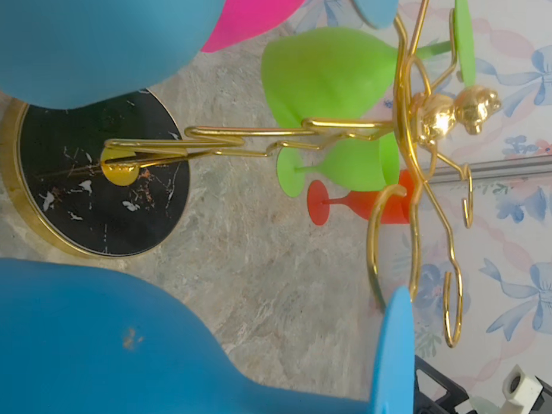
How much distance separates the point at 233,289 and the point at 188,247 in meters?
0.09

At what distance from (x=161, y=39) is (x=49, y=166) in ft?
0.71

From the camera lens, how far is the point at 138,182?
1.323 ft

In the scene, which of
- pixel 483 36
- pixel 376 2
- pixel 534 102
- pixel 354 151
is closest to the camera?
pixel 376 2

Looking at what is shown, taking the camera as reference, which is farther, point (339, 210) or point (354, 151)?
point (339, 210)

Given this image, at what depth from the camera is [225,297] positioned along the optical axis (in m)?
0.51

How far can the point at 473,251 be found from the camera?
2.772ft

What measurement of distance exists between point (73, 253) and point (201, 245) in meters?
0.14

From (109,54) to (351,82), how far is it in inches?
7.85

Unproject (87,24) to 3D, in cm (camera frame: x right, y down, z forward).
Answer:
(-6.5, -6.1, 16.7)

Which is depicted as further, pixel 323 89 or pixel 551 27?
pixel 551 27

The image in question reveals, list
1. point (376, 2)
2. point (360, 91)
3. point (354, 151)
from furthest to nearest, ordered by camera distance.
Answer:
point (354, 151), point (360, 91), point (376, 2)

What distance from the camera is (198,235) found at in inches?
19.07

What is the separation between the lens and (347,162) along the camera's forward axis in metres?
0.55

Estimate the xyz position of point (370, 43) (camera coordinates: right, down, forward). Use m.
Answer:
(0.079, -0.125, 0.323)

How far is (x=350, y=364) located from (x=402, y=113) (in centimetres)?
65.7

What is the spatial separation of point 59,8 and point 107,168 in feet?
0.75

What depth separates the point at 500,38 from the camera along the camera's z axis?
607 mm

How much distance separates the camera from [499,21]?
0.58m

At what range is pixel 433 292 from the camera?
860mm

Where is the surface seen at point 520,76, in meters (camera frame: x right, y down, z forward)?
(0.442, -0.223, 0.656)

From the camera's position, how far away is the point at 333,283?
73.2 centimetres

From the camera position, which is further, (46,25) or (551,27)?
(551,27)
